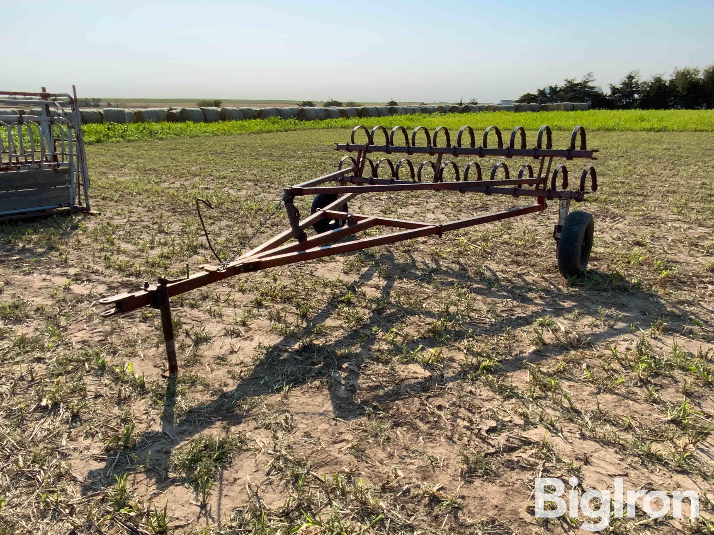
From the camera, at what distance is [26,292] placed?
470 cm

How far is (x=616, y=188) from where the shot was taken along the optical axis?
32.7 feet

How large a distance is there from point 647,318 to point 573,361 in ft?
3.67

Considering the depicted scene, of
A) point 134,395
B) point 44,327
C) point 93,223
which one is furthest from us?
point 93,223

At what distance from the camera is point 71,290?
4754mm

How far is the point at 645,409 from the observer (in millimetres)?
2938

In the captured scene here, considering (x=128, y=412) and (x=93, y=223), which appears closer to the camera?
(x=128, y=412)

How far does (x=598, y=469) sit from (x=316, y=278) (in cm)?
317

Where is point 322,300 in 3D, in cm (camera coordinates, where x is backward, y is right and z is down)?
(-461, -30, 29)

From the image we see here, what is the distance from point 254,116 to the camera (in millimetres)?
30109

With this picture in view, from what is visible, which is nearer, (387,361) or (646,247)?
(387,361)

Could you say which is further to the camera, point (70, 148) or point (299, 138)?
point (299, 138)

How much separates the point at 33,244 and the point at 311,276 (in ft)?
11.5

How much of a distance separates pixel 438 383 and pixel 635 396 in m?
1.13

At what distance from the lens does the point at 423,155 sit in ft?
49.2

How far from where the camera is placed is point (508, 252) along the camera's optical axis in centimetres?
596

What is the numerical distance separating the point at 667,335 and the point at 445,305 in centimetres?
163

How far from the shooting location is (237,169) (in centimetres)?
1252

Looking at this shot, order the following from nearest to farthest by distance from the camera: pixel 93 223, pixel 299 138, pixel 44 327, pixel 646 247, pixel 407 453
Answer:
1. pixel 407 453
2. pixel 44 327
3. pixel 646 247
4. pixel 93 223
5. pixel 299 138

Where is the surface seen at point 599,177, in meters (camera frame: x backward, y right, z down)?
(-11.48, 5.25, -1.95)

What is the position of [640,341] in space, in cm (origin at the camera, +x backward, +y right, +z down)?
(-371, 198, 52)

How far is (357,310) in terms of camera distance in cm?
436

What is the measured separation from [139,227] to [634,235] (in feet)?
21.0
